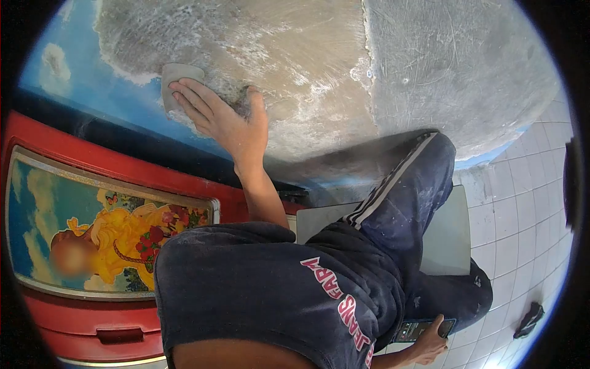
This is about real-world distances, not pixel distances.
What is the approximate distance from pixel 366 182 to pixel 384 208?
53.0cm

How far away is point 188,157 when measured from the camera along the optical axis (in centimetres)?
48.1

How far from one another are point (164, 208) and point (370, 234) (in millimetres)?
442

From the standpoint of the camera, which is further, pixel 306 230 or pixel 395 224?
pixel 306 230

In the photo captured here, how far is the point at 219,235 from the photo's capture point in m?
0.213

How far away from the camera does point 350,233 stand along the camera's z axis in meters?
0.402

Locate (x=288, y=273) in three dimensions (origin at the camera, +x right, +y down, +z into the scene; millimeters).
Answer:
(-2, 107, 213)

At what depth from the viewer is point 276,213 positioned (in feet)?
1.148

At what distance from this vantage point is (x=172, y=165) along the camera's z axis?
18.76 inches

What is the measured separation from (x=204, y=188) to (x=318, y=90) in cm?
32.4

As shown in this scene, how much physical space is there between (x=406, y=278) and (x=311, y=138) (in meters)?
0.405

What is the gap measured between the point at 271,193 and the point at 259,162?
0.073 meters

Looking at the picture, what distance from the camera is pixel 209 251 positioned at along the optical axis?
0.592 feet

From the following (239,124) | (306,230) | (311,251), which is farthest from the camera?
(306,230)

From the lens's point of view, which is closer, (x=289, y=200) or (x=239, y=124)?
(x=239, y=124)

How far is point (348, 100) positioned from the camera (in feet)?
0.968

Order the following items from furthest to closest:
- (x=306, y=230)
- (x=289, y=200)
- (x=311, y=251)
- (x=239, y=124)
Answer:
(x=289, y=200)
(x=306, y=230)
(x=311, y=251)
(x=239, y=124)

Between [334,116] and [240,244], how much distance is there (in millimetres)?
282

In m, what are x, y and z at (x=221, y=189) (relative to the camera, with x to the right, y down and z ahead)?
(-0.173, 0.009, 0.451)

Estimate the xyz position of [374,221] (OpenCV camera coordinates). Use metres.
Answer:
(0.184, 0.078, 0.381)

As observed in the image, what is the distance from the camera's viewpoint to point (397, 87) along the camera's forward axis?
0.243m

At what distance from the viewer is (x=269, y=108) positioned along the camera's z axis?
311 mm

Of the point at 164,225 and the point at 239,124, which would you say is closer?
the point at 239,124
